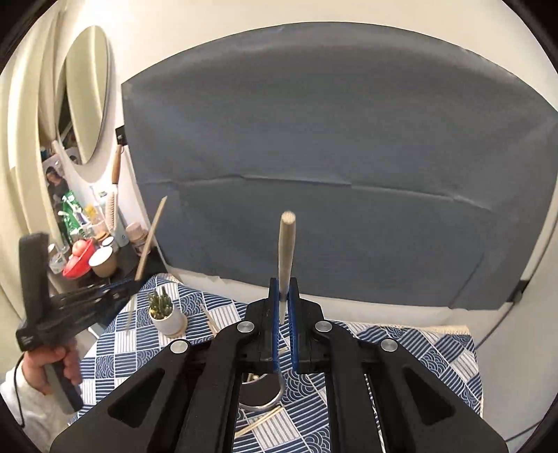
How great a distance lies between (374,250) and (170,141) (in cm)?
52.4

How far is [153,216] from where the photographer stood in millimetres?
591

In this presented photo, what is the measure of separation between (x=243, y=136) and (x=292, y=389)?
0.510m

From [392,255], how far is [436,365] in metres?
0.299

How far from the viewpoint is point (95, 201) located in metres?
0.615

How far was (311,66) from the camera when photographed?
0.909ft

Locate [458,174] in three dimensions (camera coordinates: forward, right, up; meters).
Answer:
(0.285, 0.337, 0.108)

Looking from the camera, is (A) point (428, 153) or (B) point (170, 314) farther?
(B) point (170, 314)

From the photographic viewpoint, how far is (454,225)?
1.092 feet

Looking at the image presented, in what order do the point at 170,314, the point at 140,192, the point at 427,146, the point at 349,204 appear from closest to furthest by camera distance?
1. the point at 427,146
2. the point at 349,204
3. the point at 170,314
4. the point at 140,192

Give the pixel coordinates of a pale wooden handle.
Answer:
(287,244)

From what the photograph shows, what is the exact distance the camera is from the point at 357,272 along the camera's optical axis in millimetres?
467

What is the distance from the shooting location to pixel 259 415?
0.967 ft

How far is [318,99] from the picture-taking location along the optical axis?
0.307 metres

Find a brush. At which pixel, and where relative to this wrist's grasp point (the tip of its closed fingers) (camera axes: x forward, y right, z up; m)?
[113,199], offset (0.351, -0.474, 0.131)

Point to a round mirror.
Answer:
(89,94)

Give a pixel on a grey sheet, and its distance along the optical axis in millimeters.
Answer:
(331, 157), 356 millimeters

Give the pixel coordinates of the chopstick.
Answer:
[150,237]

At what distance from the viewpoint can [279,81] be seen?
0.307 metres

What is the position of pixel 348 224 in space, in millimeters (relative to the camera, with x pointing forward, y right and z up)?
(414, 140, 14)

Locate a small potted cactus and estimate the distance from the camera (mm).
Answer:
[164,312], 424 mm

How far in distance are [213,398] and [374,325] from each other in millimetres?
517

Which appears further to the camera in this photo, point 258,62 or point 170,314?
point 170,314
